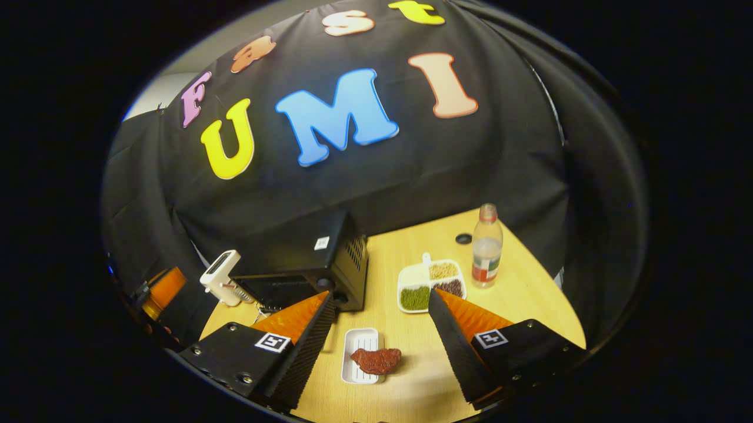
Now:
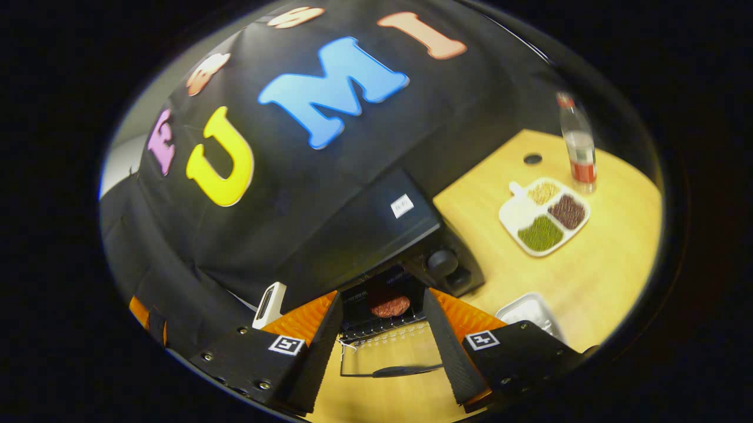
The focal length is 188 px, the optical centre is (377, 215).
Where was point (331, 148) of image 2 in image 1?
[313, 168]
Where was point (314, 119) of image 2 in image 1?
[308, 141]
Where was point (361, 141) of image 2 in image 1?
[336, 173]
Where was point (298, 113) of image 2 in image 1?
[299, 131]
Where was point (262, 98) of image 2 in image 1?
[278, 106]
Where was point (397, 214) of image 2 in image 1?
[316, 247]
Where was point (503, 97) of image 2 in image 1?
[482, 172]
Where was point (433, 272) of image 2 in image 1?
[317, 288]
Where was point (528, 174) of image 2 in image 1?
[447, 251]
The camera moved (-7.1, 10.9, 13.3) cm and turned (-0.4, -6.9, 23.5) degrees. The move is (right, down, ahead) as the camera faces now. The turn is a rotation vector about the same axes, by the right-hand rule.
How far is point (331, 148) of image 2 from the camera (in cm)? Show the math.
Match in image 1: (313, 168)
Lens distortion: too large to triangulate
Depth ≈ 44.6 cm
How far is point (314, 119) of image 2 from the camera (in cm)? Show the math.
Match in image 1: (308, 141)
Lens distortion: too large to triangulate
Depth ≈ 39.9 cm
